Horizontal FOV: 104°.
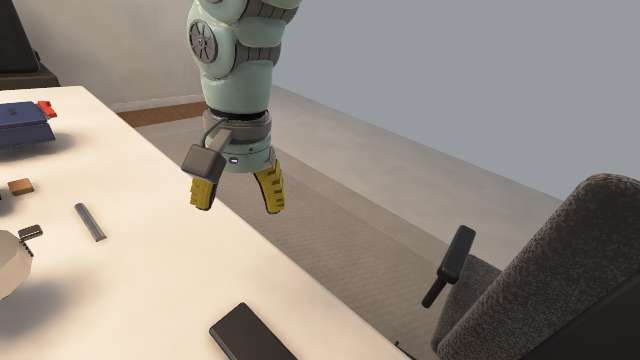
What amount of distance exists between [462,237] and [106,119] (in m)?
1.18

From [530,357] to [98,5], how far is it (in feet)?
10.65

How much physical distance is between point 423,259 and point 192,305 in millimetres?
1425

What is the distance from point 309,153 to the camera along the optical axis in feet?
8.05

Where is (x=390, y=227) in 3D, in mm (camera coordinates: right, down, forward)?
(480, 323, 1713)

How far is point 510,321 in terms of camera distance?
424 mm

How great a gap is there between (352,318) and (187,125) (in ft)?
8.63

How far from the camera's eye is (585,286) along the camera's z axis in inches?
13.50

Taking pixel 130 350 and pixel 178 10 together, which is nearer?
pixel 130 350

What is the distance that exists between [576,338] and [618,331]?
0.165ft

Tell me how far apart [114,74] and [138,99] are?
0.29 m

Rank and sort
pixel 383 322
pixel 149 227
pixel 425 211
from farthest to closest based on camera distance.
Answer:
pixel 425 211 > pixel 383 322 > pixel 149 227

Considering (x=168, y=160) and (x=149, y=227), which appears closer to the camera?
(x=149, y=227)

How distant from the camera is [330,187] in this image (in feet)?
6.56

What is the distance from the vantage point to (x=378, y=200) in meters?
1.98

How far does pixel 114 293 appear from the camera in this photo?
0.38 m

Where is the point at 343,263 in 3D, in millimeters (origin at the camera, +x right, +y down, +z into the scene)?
(130, 463, 1394)

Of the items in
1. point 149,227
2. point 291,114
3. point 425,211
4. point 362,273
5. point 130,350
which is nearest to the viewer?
point 130,350

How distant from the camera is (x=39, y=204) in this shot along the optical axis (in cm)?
49.4

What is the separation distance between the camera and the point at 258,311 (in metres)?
0.39

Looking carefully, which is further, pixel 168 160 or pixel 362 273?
pixel 362 273

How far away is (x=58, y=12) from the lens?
76.18 inches

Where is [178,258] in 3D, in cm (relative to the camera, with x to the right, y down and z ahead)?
(-24.9, 13.8, 44.3)
